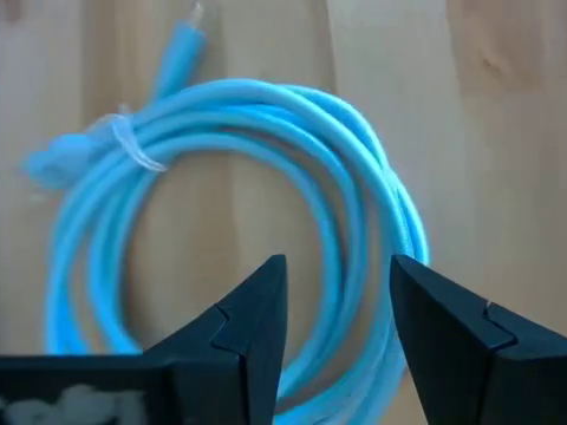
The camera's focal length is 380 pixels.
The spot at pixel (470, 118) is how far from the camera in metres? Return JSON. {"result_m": 0.125}
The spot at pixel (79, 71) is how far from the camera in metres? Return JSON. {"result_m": 0.192}
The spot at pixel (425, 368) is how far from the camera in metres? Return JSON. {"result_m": 0.086}
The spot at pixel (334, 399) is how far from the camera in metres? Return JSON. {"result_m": 0.125}
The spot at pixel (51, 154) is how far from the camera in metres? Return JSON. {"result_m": 0.177}
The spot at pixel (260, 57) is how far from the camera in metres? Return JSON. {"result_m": 0.157}
